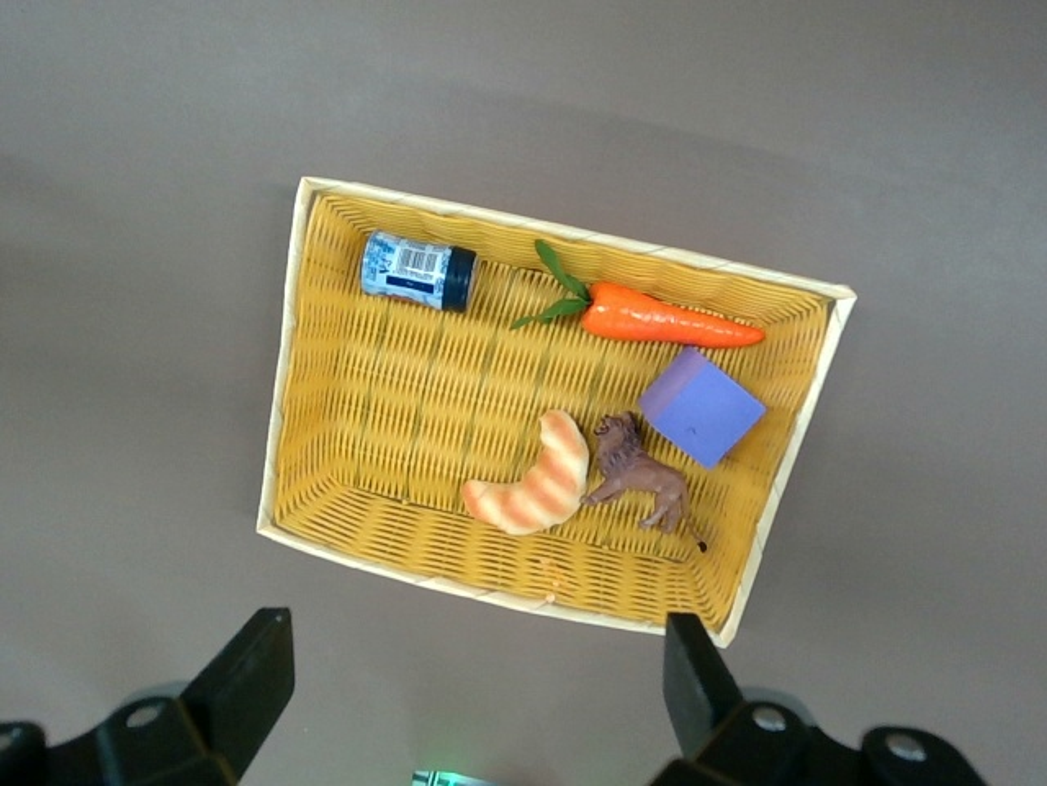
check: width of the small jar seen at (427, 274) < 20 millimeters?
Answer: nope
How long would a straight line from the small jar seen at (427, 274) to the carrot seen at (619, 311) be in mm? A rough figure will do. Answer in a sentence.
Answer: The distance from the small jar seen at (427, 274) to the carrot seen at (619, 311) is 141 millimeters.
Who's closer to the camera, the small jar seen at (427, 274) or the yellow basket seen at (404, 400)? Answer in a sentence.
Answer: Between the small jar seen at (427, 274) and the yellow basket seen at (404, 400), the one closer to the camera is the small jar.
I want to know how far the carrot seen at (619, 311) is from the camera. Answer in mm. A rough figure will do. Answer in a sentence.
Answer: The camera is separated from the carrot seen at (619, 311) by 464 millimeters.
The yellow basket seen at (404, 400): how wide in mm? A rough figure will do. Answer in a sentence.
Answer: The breadth of the yellow basket seen at (404, 400) is about 382 millimeters.
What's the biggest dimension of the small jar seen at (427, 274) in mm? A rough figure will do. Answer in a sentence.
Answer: From one end to the other, the small jar seen at (427, 274) is roughly 79 millimeters.
